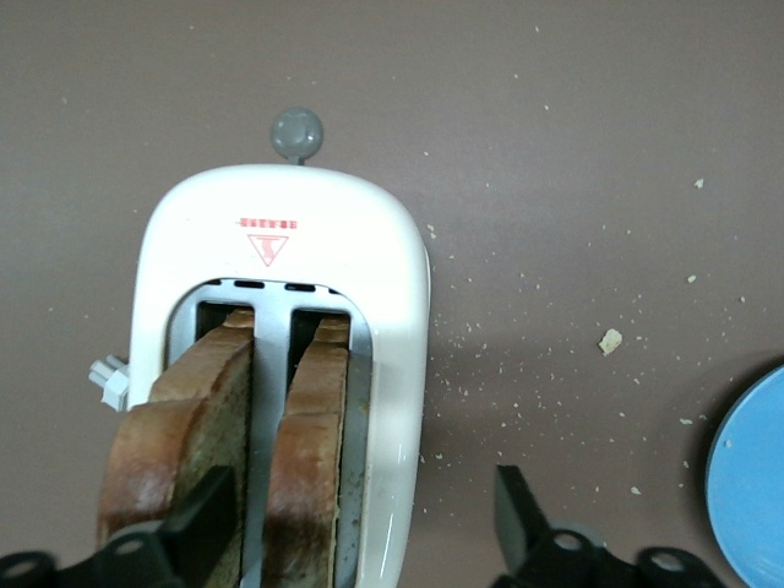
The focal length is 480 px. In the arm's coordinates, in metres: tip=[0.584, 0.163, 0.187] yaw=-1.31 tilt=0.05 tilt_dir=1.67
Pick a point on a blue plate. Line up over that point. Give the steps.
Blue plate: at (744, 489)
Spot straight below the gripper: (376, 440)
Gap right in the image ≈ 0.256 m
Gap up in the image ≈ -0.096 m
Image right, in the arm's axes = (cos(yaw), sin(yaw)) = (cos(-1.31), sin(-1.31)) = (0.258, -0.966)
Image up, in the arm's axes = (-sin(yaw), cos(yaw)) = (0.966, 0.258)
Move = gap right × image right + gap up × image up = 0.256 × (0.258, -0.966) + (-0.096) × (0.966, 0.258) = (-0.027, -0.272) m
New position = tip + move = (0.584, 0.163) + (-0.027, -0.272) = (0.557, -0.109) m
Length of the move = √((-0.027)² + (-0.272)²) = 0.273 m
Lined up before moving (within 0.02 m)? 0.273 ≥ 0.02, so no
